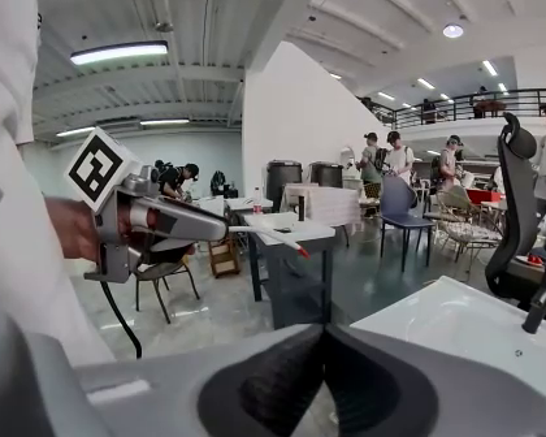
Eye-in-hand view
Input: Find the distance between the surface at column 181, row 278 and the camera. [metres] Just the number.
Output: 2.28
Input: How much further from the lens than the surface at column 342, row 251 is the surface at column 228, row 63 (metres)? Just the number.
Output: 0.78
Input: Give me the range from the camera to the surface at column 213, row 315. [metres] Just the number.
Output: 1.61
